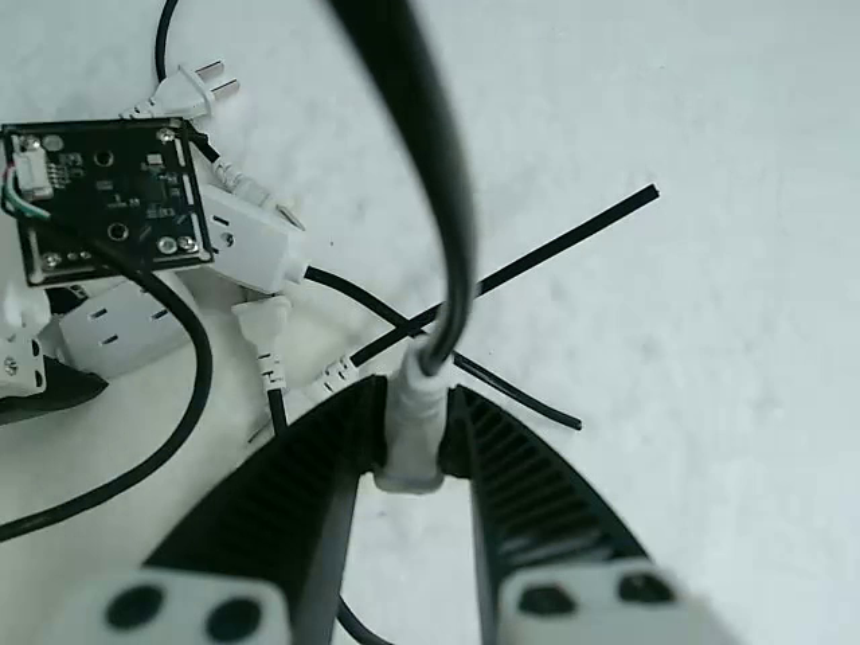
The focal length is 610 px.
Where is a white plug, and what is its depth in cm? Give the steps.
Position in the image: (410, 436)
Edges: (384, 412), (446, 416)
Span in the image = sqrt((446 - 384)^2 + (416 - 412)^2) = 62 px
Real span: about 1.3 cm
Depth = focal length * real span / span in the image = 610 * 1.3 / 62 = 12.8 cm
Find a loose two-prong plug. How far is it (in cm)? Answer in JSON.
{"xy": [190, 94], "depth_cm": 27.2}
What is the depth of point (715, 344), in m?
0.261
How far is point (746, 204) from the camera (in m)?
0.275
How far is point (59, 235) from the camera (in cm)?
17.5
